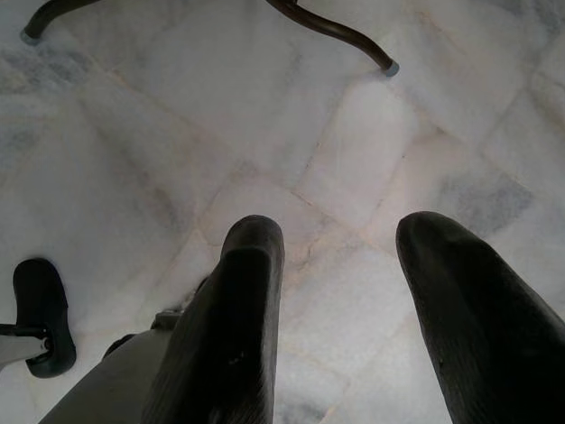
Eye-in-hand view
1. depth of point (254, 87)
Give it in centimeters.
64.2cm
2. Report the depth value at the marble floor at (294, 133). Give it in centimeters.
64.7cm
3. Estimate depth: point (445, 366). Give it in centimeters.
7.6cm
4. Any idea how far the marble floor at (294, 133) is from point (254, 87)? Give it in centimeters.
10.8cm
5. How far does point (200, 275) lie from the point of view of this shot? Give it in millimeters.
632mm
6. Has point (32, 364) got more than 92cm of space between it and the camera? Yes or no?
no
